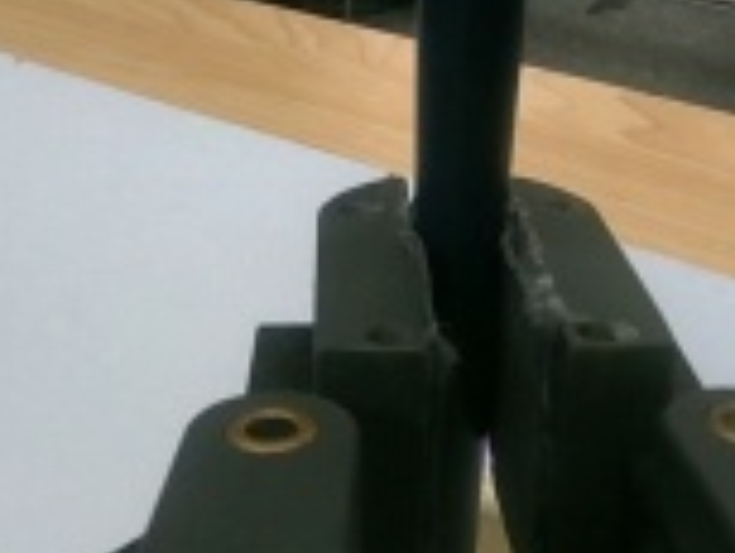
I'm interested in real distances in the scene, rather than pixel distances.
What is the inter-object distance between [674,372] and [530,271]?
0.017m

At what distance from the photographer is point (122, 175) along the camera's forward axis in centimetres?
40.7

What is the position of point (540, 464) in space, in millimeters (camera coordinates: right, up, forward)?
(14, -15, 84)

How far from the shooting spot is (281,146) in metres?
0.405

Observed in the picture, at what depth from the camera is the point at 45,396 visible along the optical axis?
333 millimetres

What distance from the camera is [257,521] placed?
6.5cm

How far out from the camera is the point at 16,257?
38.4 cm

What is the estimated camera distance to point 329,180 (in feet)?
1.272

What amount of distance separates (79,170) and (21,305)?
7.1cm

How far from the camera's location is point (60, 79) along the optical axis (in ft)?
1.512

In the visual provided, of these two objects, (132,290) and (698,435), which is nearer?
(698,435)

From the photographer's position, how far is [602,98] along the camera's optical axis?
434mm

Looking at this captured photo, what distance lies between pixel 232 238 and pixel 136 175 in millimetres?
59

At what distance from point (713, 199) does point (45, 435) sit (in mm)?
247

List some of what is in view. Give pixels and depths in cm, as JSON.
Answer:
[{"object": "pen", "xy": [473, 16], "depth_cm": 9.1}]

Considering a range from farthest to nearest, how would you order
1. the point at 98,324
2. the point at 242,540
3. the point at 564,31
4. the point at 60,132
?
the point at 564,31 > the point at 60,132 > the point at 98,324 > the point at 242,540

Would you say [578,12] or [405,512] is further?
[578,12]

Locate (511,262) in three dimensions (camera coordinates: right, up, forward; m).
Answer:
(0.014, 0.001, 0.099)
